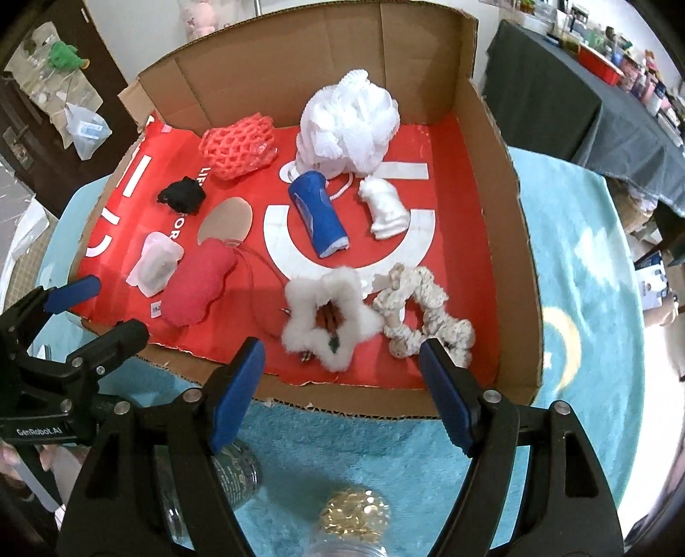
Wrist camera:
Jaw opening for the blue roll near 308,194?
I'd estimate 2.5 cm.
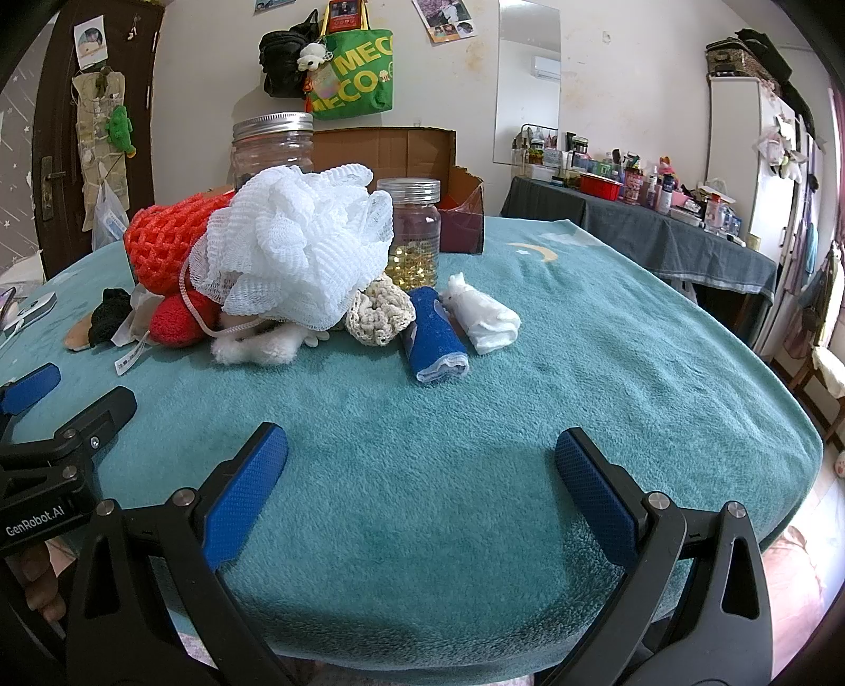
Jaw opening for the blue cloth near 435,351?
I'd estimate 2.4 cm.
